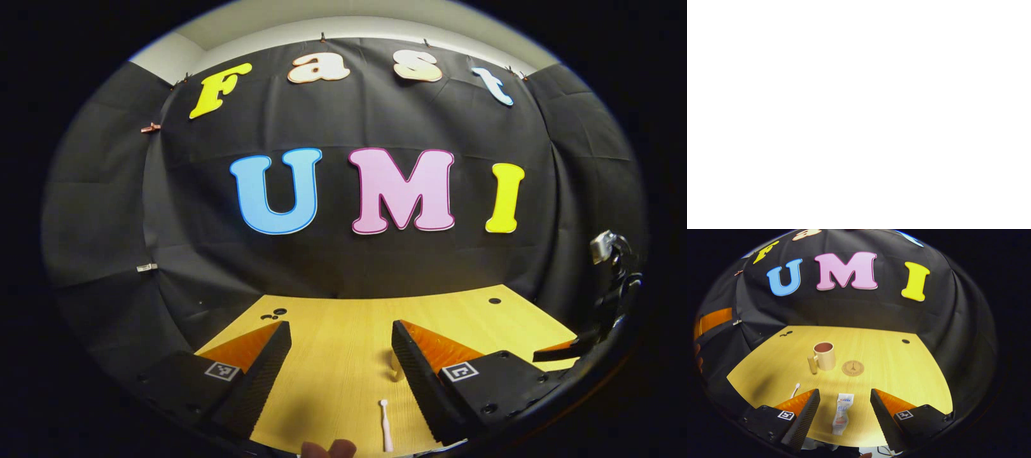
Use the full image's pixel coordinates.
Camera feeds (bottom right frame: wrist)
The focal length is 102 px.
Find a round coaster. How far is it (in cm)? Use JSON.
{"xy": [853, 368], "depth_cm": 38.9}
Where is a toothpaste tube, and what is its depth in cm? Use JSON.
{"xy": [841, 414], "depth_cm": 22.2}
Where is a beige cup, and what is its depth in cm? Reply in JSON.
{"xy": [823, 356], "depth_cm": 34.2}
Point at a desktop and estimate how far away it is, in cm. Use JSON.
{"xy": [901, 379], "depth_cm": 32.1}
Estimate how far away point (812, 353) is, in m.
0.485
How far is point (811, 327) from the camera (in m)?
0.785
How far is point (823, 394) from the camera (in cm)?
29.0
